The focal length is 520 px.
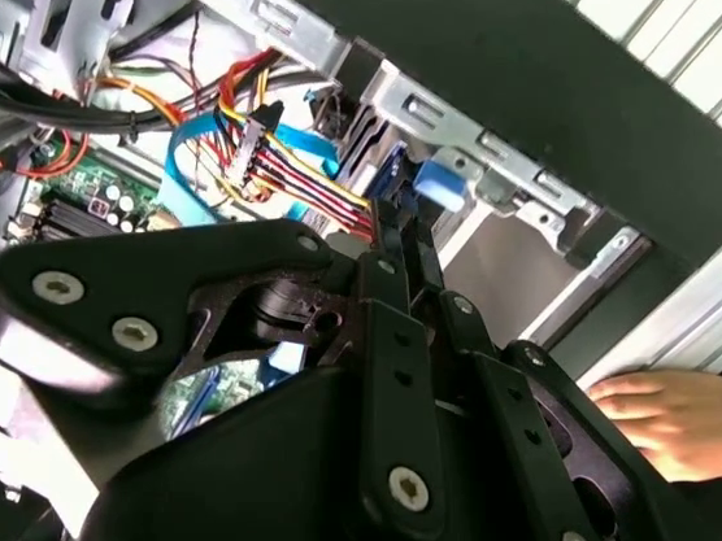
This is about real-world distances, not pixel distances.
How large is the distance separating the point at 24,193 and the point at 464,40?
298mm

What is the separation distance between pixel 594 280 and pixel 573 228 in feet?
0.066

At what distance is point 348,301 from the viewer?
11.3 centimetres

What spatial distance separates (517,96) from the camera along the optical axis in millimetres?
138

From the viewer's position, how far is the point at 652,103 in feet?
0.458

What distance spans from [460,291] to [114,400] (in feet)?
0.809

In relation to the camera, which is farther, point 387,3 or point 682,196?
point 682,196

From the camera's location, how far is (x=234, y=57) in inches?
11.37

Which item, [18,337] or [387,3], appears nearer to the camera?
[18,337]

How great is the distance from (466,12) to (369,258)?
2.61 inches

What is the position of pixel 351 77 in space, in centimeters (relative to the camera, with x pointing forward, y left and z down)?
(14.0, 0.3, -5.3)

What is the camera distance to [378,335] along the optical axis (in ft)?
0.300

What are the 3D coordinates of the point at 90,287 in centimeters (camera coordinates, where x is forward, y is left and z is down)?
(7.5, 4.0, 0.2)

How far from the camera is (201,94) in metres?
0.247

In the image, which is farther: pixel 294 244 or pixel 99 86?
pixel 99 86

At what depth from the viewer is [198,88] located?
258 mm

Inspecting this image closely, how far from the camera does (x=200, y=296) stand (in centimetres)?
8.8

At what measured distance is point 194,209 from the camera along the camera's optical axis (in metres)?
0.134

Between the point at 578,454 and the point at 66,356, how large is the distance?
3.77 inches

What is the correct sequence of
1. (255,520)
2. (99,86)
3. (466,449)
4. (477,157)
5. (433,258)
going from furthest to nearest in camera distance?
(99,86) → (477,157) → (433,258) → (466,449) → (255,520)

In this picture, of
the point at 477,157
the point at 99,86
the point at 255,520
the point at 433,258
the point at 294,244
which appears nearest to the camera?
the point at 255,520

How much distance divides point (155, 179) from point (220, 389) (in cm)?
16.9

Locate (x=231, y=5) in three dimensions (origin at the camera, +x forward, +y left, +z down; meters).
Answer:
(0.130, 0.033, -0.067)
